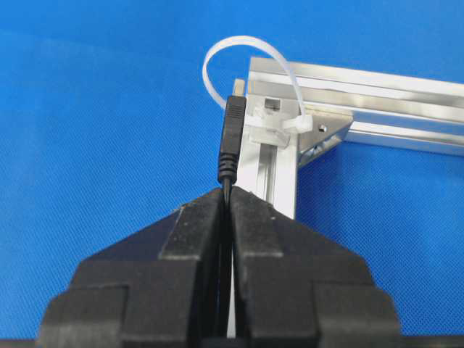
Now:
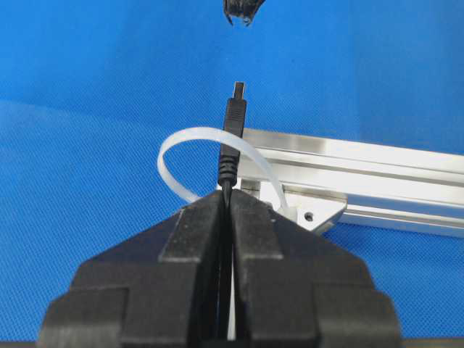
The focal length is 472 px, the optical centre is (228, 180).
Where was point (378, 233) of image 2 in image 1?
[379, 151]
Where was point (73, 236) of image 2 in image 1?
[124, 149]
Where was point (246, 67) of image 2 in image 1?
[268, 22]
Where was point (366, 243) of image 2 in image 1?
[369, 159]
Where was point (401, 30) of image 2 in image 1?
out of view
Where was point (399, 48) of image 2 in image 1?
[401, 8]
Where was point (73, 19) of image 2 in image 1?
out of view
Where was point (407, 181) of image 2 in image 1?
[403, 101]
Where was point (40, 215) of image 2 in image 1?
[96, 133]
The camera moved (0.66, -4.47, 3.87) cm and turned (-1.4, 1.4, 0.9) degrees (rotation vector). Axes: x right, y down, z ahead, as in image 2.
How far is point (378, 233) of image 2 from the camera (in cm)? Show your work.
Same point in image 1: (379, 151)
Lens distortion: small
Without the rotation = (379, 151) rotated by (1.4, -1.4, -0.9) degrees = (366, 137)
Disparity in y = 137 − 233 = -96 px
Pixels from centre = 137 − 180 = -43 px
Depth = (focal length × move down − pixels from centre × move ahead) / disparity = (472 × (-4.47) − (-43) × 3.87) / (-96) = (-2109.84 − (-166.41)) / (-96) = -1943.43 / (-96) = 20.2 cm
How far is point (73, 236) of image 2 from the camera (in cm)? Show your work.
Same point in image 1: (124, 149)
Lens distortion: small
Without the rotation = (124, 149) rotated by (1.4, -1.4, -0.9) degrees = (111, 139)
Disparity in y = 139 − 236 = -97 px
Pixels from centre = 139 − 180 = -41 px
Depth = (focal length × move down − pixels from centre × move ahead) / disparity = (472 × (-4.47) − (-41) × 3.87) / (-97) = (-2109.84 − (-158.67)) / (-97) = -1951.17 / (-97) = 20.1 cm
